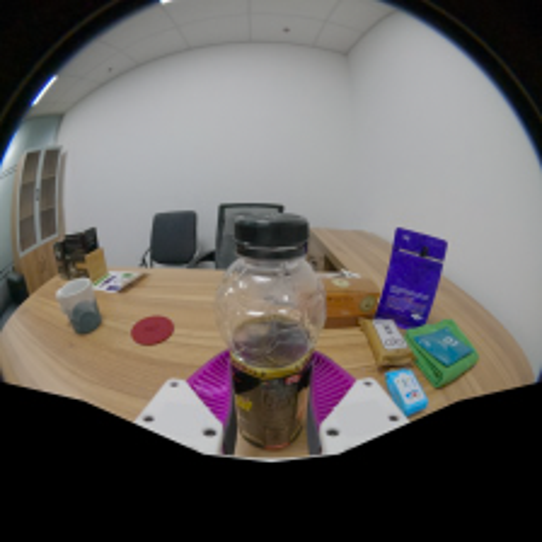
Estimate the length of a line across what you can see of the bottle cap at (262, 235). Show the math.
True span ≈ 3.3 cm
Edge pixels: (235, 235), (308, 235)
Apparent span = 308 - 235 = 73 px
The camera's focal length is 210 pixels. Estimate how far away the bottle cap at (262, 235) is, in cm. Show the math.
Depth = focal length × true span / apparent span = 210 × 3.3 / 73 = 9.5 cm
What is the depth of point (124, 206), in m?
1.555
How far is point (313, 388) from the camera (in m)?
0.093
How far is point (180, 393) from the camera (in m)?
0.080
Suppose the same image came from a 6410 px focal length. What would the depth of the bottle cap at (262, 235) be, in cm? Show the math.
Depth = focal length × true span / apparent span = 6410 × 3.3 / 73 = 289.8 cm
